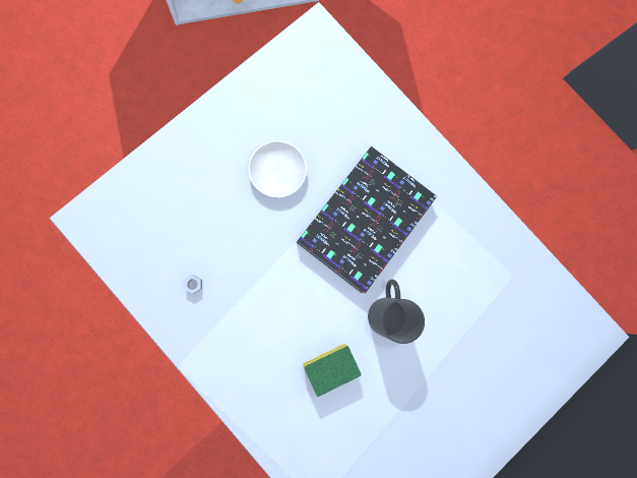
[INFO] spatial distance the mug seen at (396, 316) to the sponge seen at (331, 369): 17.3 cm
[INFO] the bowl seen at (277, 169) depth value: 83.9 cm
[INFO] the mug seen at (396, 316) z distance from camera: 82.6 cm
